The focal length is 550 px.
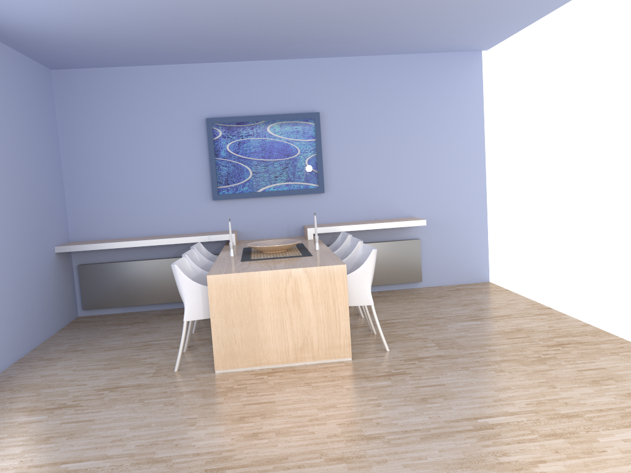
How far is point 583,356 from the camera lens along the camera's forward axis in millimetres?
3796

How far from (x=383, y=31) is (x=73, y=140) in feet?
11.4

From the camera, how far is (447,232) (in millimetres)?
6439

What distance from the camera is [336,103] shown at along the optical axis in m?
6.17

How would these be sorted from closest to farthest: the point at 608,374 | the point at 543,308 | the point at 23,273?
the point at 608,374 < the point at 23,273 < the point at 543,308

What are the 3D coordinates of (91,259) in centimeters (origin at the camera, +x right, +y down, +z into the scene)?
(-249, 26, 606)

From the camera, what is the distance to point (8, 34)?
4493 millimetres

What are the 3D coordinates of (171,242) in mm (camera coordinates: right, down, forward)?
(-1496, 67, 5681)

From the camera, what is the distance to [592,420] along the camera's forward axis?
284cm

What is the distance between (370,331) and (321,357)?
2.90 ft

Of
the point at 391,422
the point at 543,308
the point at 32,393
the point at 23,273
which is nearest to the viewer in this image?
the point at 391,422

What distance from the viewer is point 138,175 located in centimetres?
603

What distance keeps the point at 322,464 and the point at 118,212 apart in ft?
14.2

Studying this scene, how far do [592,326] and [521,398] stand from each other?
170 cm

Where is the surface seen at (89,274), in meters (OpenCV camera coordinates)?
(-2.49, 0.42, 6.00)

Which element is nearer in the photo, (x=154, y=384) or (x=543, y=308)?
(x=154, y=384)

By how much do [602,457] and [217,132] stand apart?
476 centimetres

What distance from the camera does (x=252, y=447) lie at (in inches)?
110

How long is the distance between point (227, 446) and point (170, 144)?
401cm

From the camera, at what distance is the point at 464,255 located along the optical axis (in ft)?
21.3

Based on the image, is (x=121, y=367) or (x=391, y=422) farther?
(x=121, y=367)

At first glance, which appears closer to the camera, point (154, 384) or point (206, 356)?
point (154, 384)

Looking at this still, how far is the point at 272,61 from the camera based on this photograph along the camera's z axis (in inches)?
238
